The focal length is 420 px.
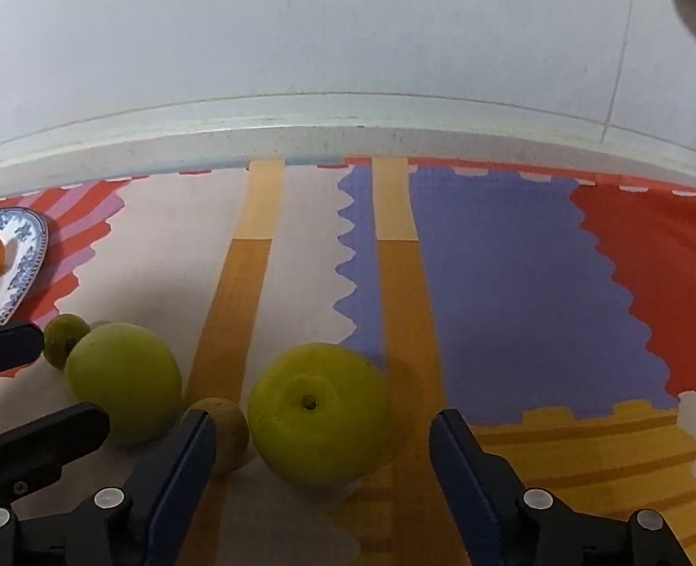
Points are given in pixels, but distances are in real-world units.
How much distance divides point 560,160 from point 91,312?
34.0 cm

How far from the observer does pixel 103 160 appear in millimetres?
285

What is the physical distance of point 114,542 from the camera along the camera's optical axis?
5.7 centimetres

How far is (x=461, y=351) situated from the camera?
189mm

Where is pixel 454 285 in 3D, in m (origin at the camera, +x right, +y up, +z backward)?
(0.058, -0.001, -0.221)

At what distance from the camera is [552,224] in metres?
0.260

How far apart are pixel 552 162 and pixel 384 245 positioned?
16.0cm

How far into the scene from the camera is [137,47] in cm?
23.8

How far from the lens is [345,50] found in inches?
9.84

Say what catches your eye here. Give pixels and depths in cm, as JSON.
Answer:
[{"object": "white tiled wall", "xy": [284, 9], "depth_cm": 22.8}, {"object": "yellow-green fruit", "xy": [317, 372], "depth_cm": 12.6}]

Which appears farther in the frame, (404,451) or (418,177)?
(418,177)

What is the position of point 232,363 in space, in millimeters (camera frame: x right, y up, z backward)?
(-53, -36, -182)

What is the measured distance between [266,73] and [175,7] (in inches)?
3.30

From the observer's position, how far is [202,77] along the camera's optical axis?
0.261m

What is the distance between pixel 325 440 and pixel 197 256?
15.9 cm

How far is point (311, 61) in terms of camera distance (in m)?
0.256

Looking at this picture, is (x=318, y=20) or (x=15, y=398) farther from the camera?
(x=318, y=20)
